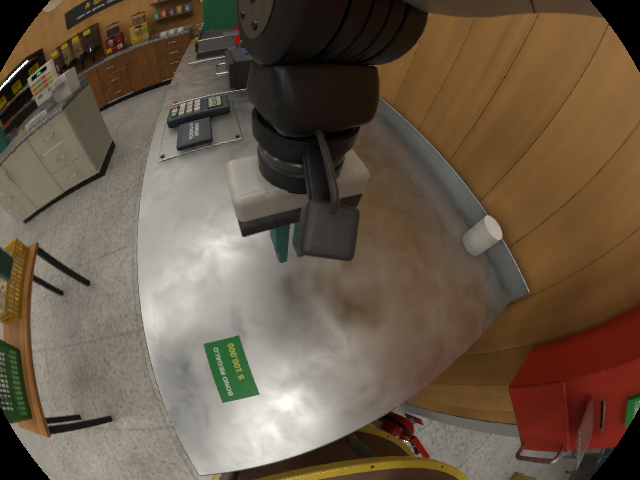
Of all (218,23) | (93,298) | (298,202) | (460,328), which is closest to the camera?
(298,202)

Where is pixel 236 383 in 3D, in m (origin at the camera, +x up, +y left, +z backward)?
(-0.188, 0.109, -0.227)

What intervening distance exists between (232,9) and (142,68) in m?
2.017

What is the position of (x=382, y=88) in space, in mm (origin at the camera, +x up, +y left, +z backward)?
(488, -201, -563)

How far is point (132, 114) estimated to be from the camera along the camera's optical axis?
1866mm

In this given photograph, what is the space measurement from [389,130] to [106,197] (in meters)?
2.208

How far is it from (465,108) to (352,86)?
469 mm

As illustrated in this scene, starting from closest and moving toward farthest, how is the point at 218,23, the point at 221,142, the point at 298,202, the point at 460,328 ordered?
1. the point at 298,202
2. the point at 460,328
3. the point at 221,142
4. the point at 218,23

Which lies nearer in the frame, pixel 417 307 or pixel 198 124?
pixel 417 307

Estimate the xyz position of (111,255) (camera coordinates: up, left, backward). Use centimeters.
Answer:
(-11.1, 149.3, -104.7)

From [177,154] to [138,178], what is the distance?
5.425 feet

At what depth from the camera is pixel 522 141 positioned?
0.263 m

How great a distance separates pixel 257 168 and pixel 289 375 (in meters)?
0.251

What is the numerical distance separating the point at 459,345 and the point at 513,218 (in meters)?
0.290

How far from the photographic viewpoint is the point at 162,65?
6.495 ft

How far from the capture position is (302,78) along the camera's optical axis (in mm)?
76

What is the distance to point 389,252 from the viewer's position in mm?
366

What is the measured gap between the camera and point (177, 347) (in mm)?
232

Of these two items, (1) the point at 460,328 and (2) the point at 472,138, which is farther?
(2) the point at 472,138

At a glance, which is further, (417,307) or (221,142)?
(221,142)

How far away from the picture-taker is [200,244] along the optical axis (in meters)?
0.313

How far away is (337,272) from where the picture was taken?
1.088 ft

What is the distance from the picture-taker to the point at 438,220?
0.429 metres
